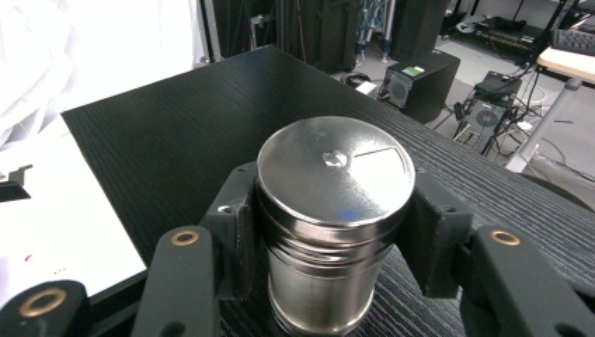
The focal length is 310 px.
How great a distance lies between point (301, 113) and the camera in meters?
0.233

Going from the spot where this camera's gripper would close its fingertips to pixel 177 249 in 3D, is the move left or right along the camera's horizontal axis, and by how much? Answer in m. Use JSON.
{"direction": "left", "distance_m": 0.034}

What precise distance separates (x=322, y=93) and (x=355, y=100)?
0.094 feet

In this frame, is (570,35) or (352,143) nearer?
(352,143)

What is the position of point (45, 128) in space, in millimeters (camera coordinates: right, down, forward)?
(-1220, -189, 1465)

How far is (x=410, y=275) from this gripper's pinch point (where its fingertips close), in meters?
0.068

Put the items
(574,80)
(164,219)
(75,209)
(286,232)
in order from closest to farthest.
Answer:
(286,232)
(164,219)
(75,209)
(574,80)

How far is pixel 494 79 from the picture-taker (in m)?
1.415

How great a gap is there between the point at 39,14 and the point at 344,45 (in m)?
1.571

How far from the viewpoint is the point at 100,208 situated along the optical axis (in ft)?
1.423

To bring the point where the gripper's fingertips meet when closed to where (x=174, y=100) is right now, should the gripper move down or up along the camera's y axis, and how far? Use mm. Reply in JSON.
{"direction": "up", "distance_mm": 60}

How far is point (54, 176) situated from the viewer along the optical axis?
479 mm

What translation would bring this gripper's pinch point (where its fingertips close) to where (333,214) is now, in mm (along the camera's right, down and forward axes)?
(-2, 2, -57)

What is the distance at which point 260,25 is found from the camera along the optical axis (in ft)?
6.250

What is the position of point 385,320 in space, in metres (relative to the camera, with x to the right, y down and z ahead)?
(0.037, 0.064, 0.126)

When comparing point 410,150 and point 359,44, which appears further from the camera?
point 359,44

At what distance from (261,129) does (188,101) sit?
70 mm

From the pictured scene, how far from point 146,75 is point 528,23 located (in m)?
2.815

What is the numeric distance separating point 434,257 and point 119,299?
0.233ft

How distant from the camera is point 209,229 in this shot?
71 millimetres

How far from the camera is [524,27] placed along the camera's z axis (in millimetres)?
2370

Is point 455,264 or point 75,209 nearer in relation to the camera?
point 455,264

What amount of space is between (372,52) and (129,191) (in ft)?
8.302

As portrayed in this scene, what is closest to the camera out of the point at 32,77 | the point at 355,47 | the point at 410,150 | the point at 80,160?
the point at 410,150

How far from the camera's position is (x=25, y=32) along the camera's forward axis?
1249 millimetres

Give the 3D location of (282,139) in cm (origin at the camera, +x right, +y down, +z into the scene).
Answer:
(-0.3, -0.6, 6.9)

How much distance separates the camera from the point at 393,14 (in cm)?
212.1
